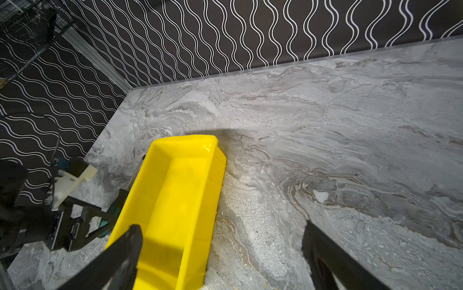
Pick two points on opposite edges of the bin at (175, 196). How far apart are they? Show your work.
Real span ≈ 18.3 cm
Opposite edges: (124, 203), (215, 220)
Span in the image = √((215 - 124)² + (220 - 203)²) = 93 px
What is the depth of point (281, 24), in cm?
40.2
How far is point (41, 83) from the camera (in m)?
0.584
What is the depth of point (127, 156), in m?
0.530
